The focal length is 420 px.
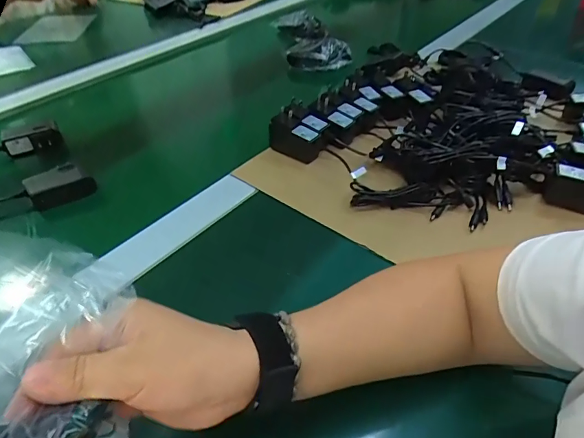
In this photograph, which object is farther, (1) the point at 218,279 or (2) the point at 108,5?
(2) the point at 108,5

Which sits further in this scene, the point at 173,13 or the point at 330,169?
the point at 173,13

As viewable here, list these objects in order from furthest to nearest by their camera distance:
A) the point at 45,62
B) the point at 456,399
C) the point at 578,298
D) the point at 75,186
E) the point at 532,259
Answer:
the point at 45,62, the point at 75,186, the point at 456,399, the point at 532,259, the point at 578,298

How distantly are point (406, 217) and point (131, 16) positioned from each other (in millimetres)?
994

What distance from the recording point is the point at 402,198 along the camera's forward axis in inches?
18.99

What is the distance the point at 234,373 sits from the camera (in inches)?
8.89

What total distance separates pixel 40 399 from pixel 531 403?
1.076ft

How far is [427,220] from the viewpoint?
47.9cm

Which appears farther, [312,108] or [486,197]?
[312,108]

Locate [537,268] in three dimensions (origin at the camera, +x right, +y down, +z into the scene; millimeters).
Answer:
(148, 30, 255)

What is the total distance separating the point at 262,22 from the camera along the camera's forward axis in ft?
3.549

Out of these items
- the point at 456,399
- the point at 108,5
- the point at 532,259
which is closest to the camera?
the point at 532,259

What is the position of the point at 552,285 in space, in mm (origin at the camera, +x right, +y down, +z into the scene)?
(147, 38, 240)

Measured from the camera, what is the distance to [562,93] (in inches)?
26.48

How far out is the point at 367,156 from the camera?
546 millimetres

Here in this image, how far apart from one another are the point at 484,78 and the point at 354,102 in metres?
0.205

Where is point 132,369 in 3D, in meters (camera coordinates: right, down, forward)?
(-0.077, 0.073, 0.204)

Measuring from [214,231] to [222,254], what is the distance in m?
0.029

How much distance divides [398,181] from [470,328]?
261mm

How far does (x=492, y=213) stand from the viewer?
1.575 feet

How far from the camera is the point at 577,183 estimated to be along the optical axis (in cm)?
46.7

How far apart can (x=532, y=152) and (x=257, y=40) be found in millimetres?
856

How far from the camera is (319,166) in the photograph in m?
0.548
